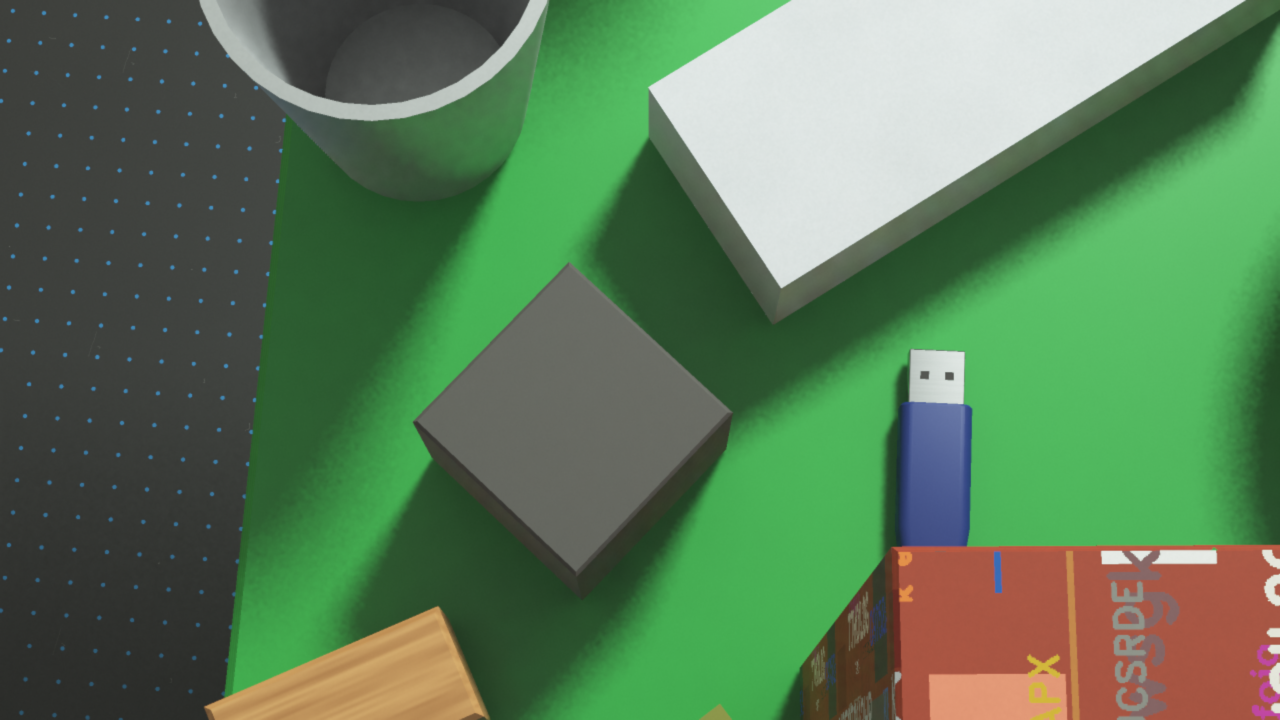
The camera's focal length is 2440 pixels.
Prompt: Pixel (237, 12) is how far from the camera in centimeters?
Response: 47 cm

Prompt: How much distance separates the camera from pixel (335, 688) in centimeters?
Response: 49 cm

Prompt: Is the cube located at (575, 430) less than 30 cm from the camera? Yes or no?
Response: no

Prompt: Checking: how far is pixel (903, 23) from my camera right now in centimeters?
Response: 51 cm

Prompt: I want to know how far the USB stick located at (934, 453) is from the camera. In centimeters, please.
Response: 52 cm

